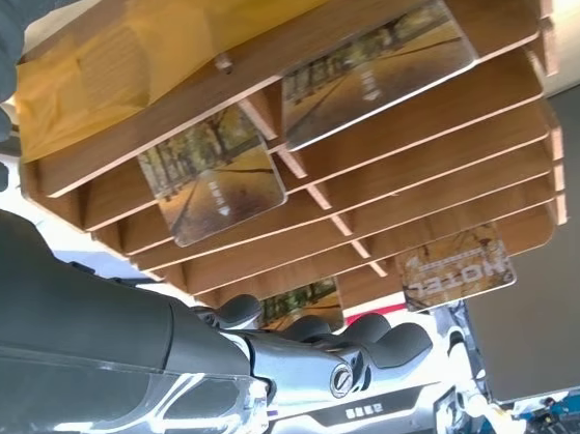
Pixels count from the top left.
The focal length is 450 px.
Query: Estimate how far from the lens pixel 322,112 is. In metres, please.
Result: 0.131 m
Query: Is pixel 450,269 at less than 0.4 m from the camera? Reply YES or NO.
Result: YES
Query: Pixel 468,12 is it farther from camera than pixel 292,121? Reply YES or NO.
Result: YES
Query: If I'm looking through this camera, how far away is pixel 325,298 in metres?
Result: 0.262 m
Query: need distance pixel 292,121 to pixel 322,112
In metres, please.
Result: 0.010 m
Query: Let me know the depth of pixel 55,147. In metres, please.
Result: 0.188 m
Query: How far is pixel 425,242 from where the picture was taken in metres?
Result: 0.239 m
